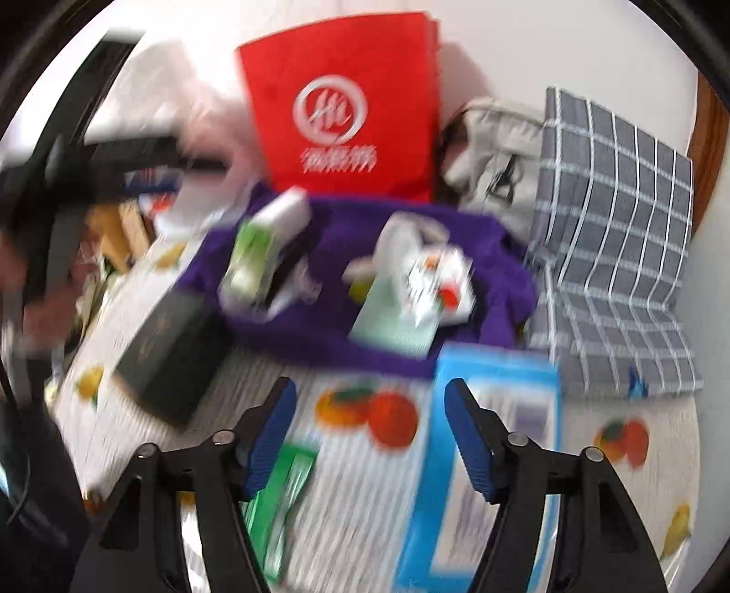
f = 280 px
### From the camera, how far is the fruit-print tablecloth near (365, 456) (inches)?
8in

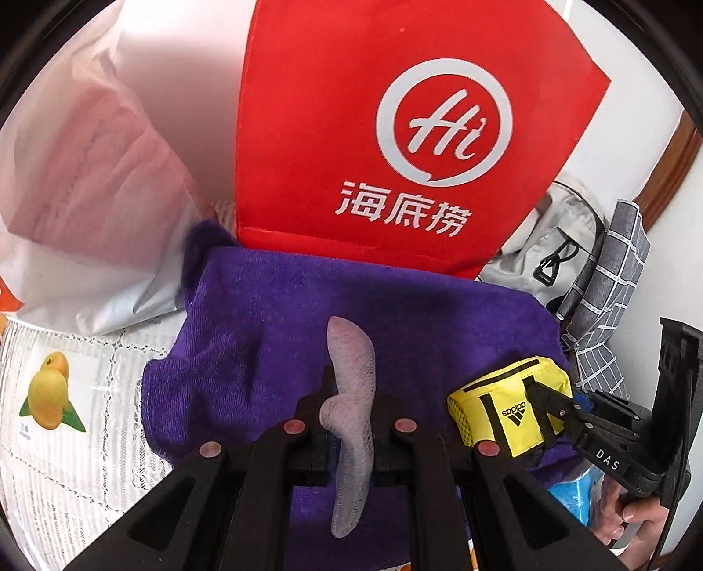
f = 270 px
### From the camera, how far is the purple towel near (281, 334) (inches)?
7in

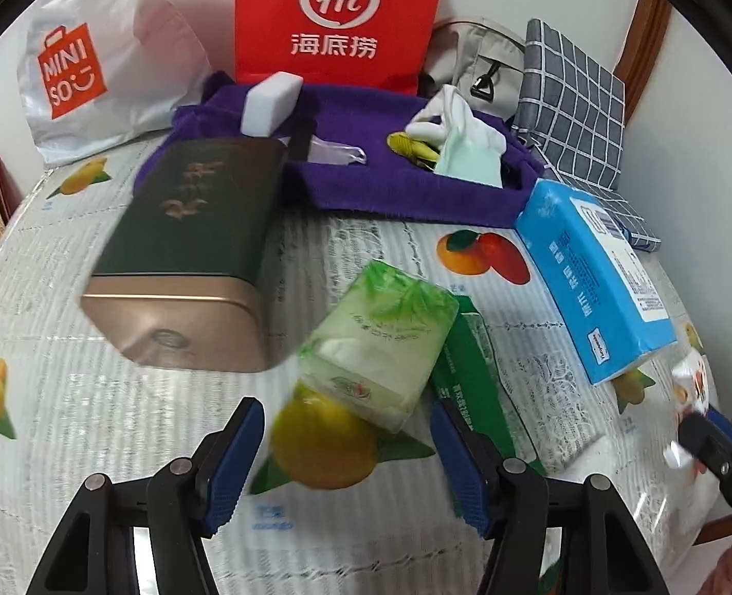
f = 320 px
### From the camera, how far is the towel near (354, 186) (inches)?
8in

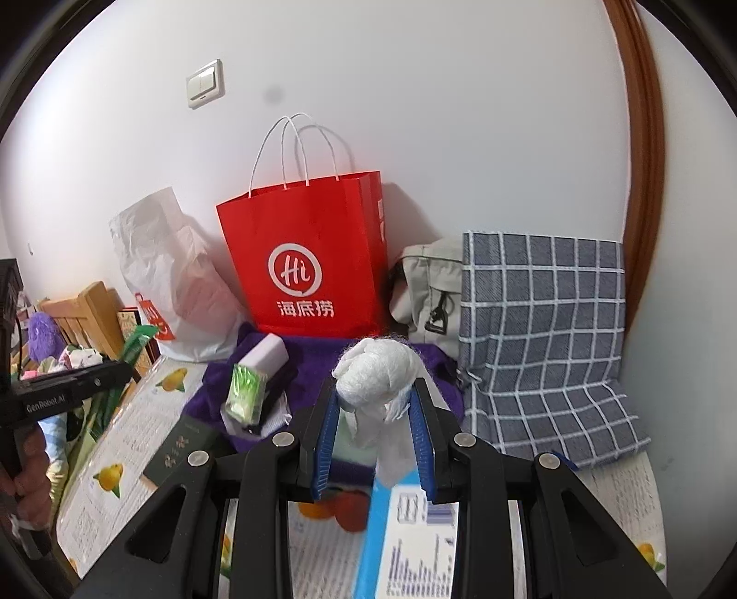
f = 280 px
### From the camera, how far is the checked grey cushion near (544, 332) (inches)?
13in

